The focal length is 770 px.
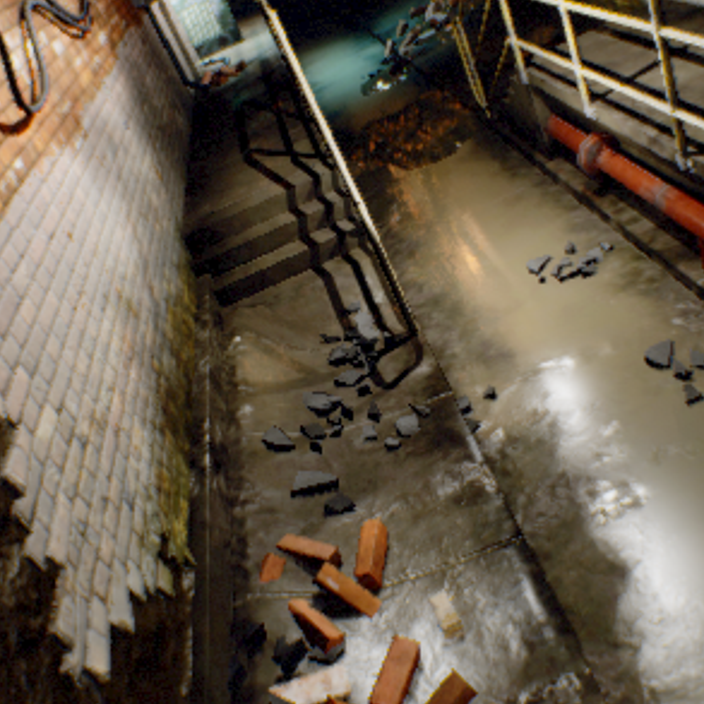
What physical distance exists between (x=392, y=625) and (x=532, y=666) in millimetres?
649

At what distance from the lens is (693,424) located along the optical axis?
399 cm

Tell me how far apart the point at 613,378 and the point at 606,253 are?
140 centimetres

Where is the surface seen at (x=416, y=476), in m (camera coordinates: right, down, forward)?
(0.37, 0.68, 4.29)

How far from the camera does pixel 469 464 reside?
13.9 ft

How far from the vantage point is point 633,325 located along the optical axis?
479 cm

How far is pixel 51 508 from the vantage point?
2667 mm

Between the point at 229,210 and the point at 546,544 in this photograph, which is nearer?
the point at 546,544

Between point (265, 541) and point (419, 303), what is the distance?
2.64 metres

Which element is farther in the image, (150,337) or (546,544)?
(150,337)

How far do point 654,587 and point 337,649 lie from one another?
4.61ft

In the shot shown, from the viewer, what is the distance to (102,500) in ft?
10.0

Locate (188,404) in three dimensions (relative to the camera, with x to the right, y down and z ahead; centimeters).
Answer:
(-96, 30, 464)

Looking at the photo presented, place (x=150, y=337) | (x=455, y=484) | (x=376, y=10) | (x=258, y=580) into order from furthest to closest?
(x=376, y=10) > (x=150, y=337) > (x=455, y=484) > (x=258, y=580)

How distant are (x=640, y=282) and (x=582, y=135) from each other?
153 centimetres

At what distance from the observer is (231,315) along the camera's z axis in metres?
5.98

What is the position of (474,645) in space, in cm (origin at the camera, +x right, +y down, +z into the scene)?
(53, 124, 336)

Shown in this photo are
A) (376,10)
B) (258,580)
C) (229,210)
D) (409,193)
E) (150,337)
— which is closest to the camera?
(258,580)

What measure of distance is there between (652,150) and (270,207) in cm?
304

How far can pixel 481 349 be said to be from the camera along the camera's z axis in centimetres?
522

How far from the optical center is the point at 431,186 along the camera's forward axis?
7.69 meters

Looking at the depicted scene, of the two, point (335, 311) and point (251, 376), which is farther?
point (335, 311)

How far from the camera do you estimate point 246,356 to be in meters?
5.48
